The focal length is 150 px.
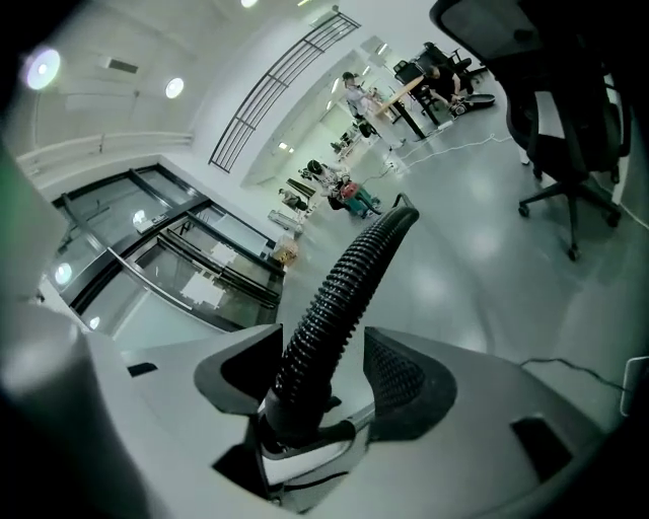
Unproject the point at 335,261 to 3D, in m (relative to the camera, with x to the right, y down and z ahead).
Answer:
(0.198, 0.101, 2.069)

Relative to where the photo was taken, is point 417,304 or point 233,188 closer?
point 417,304

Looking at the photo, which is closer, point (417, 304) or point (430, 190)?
point (417, 304)

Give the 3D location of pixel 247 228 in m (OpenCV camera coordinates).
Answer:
(-1.916, -0.660, 3.819)

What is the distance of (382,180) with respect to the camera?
2.20 m

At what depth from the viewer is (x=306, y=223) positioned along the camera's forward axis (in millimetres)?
4842

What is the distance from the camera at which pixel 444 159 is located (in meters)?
1.26

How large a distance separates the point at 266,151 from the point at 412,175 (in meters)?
4.71

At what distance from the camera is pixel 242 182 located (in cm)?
445.9

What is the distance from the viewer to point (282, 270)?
355.5 cm

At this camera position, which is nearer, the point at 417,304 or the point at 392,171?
the point at 417,304

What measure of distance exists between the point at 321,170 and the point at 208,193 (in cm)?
308.8

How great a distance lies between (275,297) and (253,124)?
477.5cm

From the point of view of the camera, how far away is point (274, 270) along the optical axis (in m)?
3.37

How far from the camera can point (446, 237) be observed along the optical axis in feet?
3.03

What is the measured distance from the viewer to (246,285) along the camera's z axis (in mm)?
2594

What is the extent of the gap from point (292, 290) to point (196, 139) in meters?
5.65

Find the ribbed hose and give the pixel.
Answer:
(345,279)
